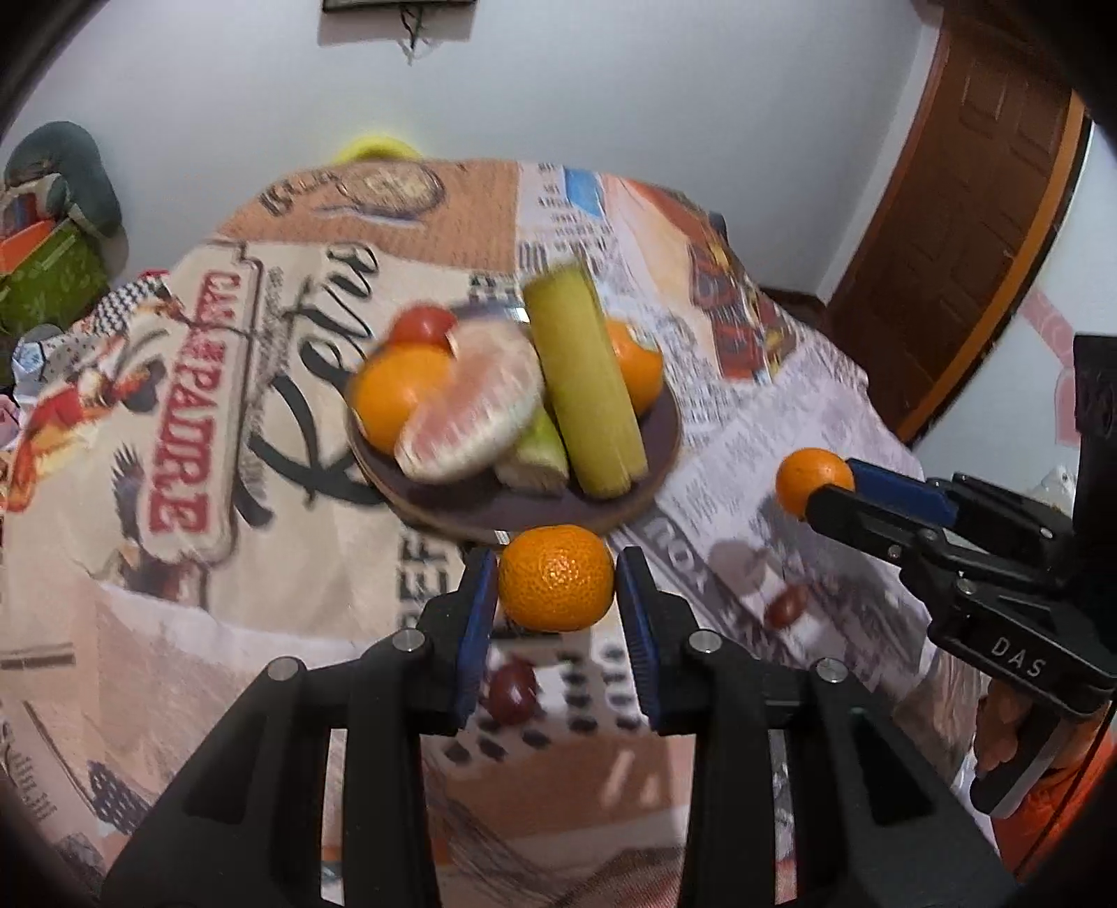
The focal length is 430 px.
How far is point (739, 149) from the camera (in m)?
1.182
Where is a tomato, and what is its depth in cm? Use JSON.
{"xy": [424, 323], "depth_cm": 22.4}
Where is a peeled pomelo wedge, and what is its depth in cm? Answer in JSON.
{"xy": [463, 427], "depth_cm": 16.8}
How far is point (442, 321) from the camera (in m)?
0.226
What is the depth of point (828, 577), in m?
0.216
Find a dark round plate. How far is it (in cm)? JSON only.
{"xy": [475, 508], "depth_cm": 19.4}
